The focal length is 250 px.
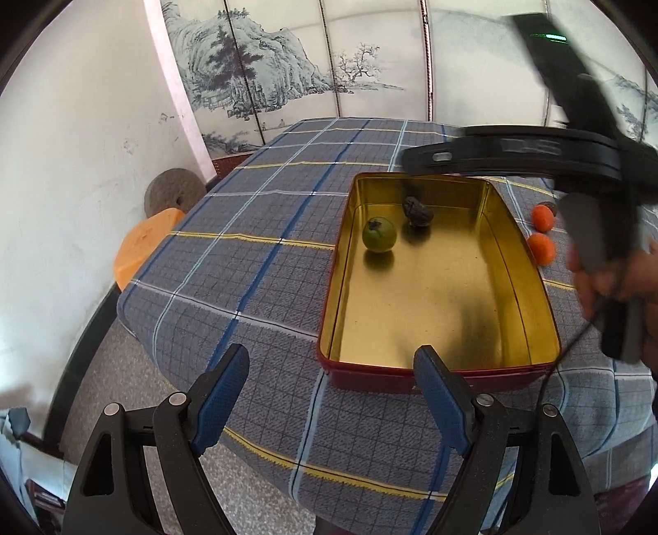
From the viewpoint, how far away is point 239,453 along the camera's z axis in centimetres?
16.4

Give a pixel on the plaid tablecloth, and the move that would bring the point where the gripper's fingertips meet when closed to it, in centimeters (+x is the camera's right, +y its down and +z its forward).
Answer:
(267, 231), offset (-8.0, -9.6, 18.7)

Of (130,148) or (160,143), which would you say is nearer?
(130,148)

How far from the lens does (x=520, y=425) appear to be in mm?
54

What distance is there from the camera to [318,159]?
1.464 ft

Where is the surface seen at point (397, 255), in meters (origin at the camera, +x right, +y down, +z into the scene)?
(0.070, -0.023, 0.255)

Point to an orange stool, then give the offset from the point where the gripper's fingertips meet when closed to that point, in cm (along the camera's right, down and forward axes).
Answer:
[144,243], offset (-61.8, -15.1, 54.1)

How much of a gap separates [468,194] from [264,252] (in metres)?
0.26

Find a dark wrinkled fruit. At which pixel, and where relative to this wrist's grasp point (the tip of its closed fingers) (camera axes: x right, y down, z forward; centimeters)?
(418,211), offset (9.6, -10.7, 12.5)

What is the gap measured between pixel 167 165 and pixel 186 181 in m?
0.19

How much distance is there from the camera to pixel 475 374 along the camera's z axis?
0.12m

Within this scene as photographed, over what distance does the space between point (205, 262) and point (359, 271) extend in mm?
195

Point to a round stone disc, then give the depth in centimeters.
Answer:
(171, 194), 127.9 centimeters

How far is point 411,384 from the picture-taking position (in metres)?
0.15

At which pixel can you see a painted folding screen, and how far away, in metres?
(288, 70), 0.936 metres

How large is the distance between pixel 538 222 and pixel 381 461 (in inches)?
12.83

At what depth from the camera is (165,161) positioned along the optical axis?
1.25 metres

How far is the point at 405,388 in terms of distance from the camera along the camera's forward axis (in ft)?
0.51

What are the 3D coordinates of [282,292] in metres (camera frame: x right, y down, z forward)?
(-0.047, 0.014, 0.247)

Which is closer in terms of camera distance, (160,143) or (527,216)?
(527,216)

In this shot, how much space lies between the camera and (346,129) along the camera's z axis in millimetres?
560

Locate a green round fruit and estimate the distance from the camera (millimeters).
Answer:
(378, 233), 239 millimeters

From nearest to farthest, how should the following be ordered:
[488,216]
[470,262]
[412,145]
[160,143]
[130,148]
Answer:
1. [470,262]
2. [488,216]
3. [412,145]
4. [130,148]
5. [160,143]
